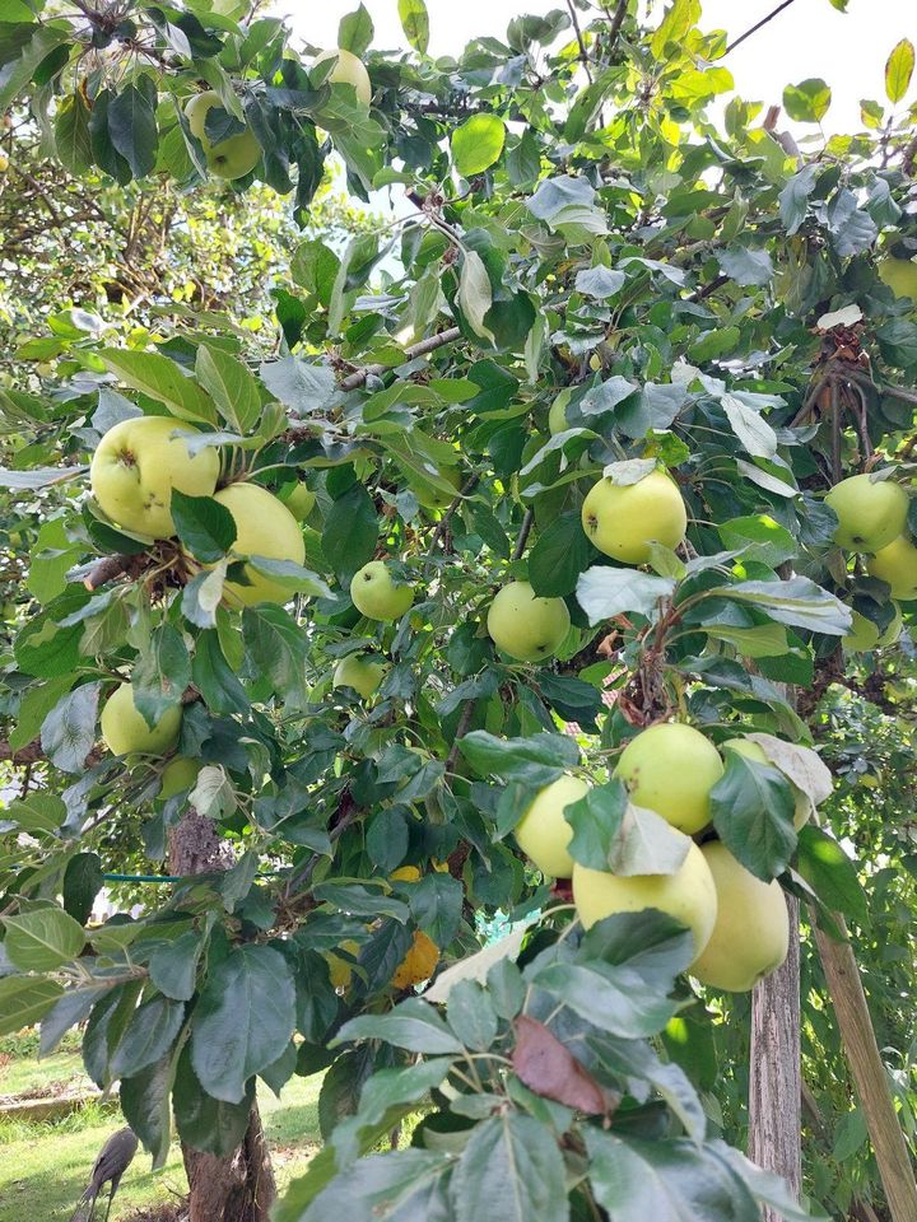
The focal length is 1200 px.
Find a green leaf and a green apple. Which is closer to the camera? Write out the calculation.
Green leaf: at (242, 1020), depth ≈ 69.1 cm
Green apple: at (741, 926), depth ≈ 62.4 cm
Compare the depths: 62.4 < 69.1
Closer to the camera: green apple
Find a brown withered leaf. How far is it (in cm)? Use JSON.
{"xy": [555, 1071], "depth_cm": 50.6}
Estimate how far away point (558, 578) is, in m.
0.874
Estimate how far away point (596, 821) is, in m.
0.564
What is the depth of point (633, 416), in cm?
77.8
